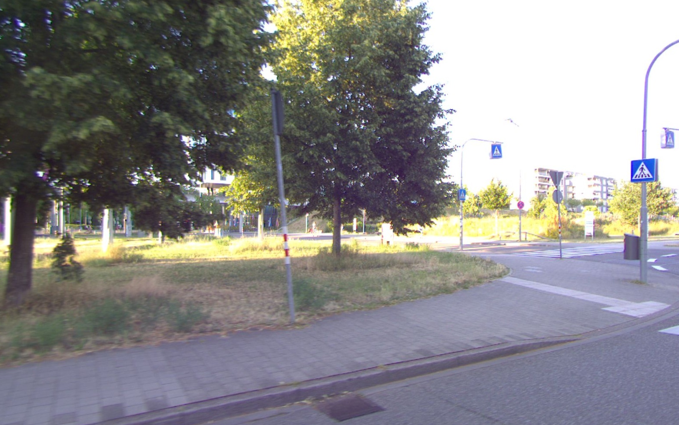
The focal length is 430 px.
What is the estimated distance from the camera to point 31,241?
6578mm

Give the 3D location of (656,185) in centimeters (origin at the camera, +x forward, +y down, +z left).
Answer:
(4468, -264, -3265)

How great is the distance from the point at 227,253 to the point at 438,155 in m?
9.34

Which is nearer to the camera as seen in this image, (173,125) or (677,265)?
(173,125)

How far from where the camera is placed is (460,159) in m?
24.4

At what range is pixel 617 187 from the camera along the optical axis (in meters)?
46.7

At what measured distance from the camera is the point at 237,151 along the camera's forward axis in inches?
309

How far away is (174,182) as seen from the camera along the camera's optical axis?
25.7 ft

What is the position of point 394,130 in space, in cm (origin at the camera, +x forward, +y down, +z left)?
(1385, -253, -178)

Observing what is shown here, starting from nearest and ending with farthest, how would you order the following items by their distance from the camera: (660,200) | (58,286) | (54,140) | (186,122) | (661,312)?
(54,140), (186,122), (58,286), (661,312), (660,200)

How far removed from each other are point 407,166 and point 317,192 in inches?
137

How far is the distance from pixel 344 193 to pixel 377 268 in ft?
10.8

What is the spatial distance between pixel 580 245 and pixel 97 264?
23.7 m

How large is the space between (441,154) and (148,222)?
30.3 feet

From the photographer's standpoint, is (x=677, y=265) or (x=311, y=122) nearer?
(x=311, y=122)

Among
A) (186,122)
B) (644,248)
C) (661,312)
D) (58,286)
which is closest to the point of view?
(186,122)

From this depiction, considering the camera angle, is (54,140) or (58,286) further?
(58,286)

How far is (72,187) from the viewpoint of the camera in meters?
6.45

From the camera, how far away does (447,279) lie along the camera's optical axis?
9458 mm

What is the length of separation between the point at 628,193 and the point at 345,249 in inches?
1992

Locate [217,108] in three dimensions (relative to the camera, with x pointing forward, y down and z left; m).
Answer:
(6.62, -1.55, 1.89)

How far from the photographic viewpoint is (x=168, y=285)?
28.8 ft

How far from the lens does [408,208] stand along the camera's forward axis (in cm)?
1415
